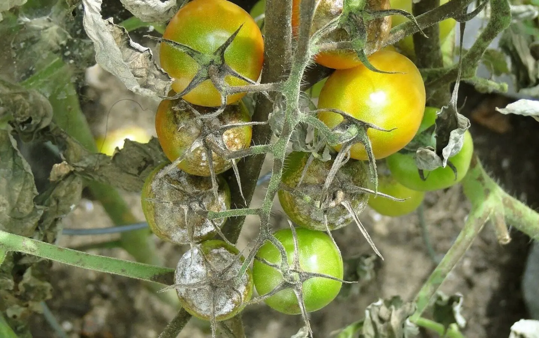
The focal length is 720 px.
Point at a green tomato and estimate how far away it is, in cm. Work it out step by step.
Position in the image: (308, 262)
Opposite edges: (255, 287), (340, 254)
Size in pixels = sqrt((340 - 255)^2 + (287 - 254)^2) = 91 px
Real size: about 4.6 cm
Distance = focal length * real size / size in pixels = 720 * 4.6 / 91 = 36.4 cm
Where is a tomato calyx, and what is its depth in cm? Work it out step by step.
Position in the image: (210, 68)
Opposite edges: (145, 36), (244, 91)
Size in pixels = sqrt((244 - 145)^2 + (91 - 36)^2) = 113 px
Real size: about 4.6 cm
Distance = focal length * real size / size in pixels = 720 * 4.6 / 113 = 29.3 cm
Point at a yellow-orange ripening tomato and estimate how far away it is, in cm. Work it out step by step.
Position in the image: (377, 102)
Opposite edges: (318, 100), (424, 103)
Size in pixels = sqrt((424 - 318)^2 + (103 - 100)^2) = 106 px
Real size: about 4.9 cm
Distance = focal length * real size / size in pixels = 720 * 4.9 / 106 = 33.3 cm
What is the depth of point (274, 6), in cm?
31.0
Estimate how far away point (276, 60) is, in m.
0.33
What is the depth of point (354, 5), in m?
0.27
